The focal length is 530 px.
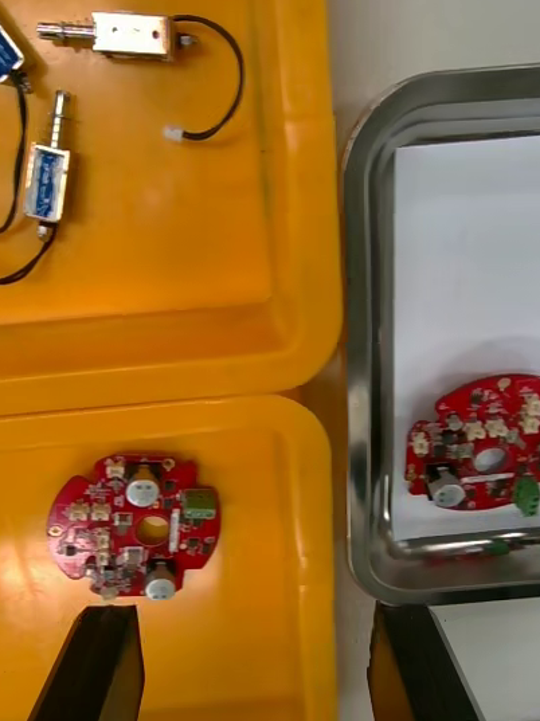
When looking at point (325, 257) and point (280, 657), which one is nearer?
point (325, 257)

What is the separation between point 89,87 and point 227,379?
0.137 meters

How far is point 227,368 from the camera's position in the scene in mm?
196

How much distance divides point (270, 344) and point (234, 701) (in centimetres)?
27.1

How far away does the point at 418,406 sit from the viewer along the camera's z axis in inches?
10.84

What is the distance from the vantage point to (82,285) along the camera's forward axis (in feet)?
0.810

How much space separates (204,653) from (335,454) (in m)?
0.160

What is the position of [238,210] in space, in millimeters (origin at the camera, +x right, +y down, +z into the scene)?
(-14, -68, 240)

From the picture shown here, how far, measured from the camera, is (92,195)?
0.234m

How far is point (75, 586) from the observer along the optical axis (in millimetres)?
301

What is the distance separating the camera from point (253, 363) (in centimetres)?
19.6

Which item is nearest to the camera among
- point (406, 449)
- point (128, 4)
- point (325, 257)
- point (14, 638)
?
point (325, 257)

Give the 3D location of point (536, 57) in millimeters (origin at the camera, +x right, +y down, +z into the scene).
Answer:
(113, -129, 227)

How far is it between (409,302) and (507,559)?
0.158m

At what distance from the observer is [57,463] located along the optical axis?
0.274m

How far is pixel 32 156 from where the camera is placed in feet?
0.709

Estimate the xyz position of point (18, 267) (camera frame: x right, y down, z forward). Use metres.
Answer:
(-0.117, -0.043, 0.243)

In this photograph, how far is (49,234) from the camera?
0.233 m

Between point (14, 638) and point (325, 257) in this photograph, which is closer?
point (325, 257)

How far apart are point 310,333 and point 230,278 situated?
7.3cm

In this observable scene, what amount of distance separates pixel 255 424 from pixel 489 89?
0.509ft

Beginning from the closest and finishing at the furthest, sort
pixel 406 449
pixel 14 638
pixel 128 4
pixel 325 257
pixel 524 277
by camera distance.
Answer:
pixel 325 257, pixel 128 4, pixel 524 277, pixel 406 449, pixel 14 638

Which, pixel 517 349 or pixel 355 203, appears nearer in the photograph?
pixel 355 203
